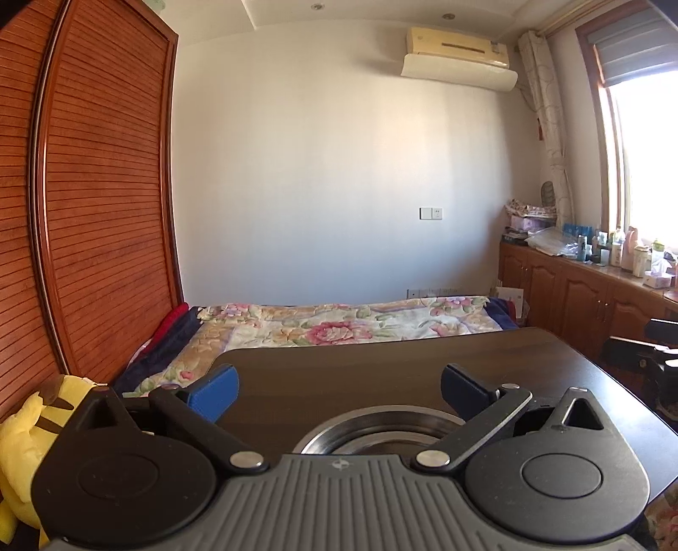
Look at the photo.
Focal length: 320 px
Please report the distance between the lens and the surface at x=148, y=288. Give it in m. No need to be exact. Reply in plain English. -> Close to 1.0 meters.
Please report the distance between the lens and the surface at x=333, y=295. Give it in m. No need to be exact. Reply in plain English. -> Close to 2.3 meters.
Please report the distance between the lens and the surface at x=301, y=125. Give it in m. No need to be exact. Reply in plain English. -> Close to 2.0 meters.
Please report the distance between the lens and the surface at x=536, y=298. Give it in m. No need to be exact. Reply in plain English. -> Close to 1.8 meters.
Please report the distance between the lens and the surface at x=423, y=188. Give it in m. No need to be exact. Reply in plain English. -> Close to 2.1 meters.
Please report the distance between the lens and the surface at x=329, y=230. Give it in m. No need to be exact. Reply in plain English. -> Close to 2.2 meters.
